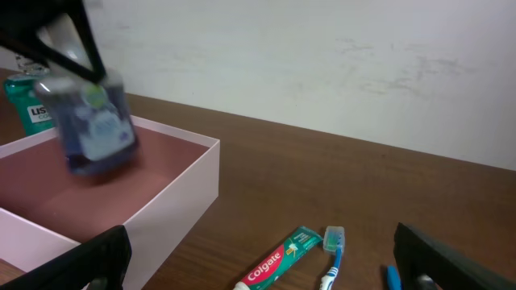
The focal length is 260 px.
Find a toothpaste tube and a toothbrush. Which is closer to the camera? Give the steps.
Toothpaste tube: pixel (260, 278), depth ≈ 25.7 cm
Toothbrush: pixel (334, 242), depth ≈ 30.8 cm
Compare the depths: 25.7 < 30.8
Answer: toothpaste tube
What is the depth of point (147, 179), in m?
0.403
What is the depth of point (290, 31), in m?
0.547
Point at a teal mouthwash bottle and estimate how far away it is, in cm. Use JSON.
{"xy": [33, 113], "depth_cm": 37.2}
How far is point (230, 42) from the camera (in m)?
0.592
